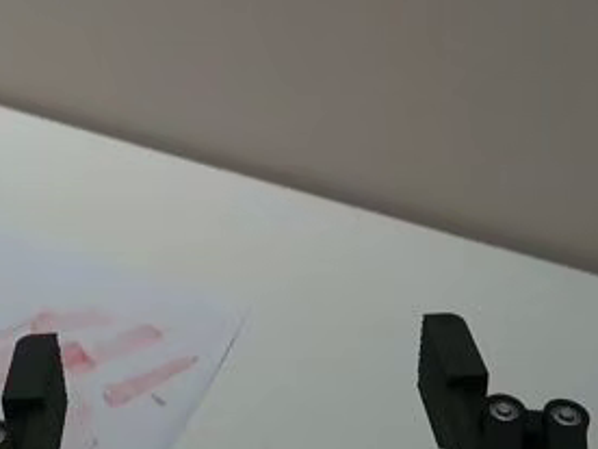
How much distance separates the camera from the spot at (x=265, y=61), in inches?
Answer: It's 17.4 inches away.
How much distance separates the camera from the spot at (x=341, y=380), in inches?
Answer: It's 14.2 inches away.
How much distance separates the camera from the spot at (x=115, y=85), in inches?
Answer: It's 18.7 inches away.
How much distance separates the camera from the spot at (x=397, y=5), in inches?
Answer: It's 16.1 inches away.
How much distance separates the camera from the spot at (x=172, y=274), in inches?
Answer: It's 15.6 inches away.
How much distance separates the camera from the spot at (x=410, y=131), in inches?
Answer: It's 17.3 inches away.
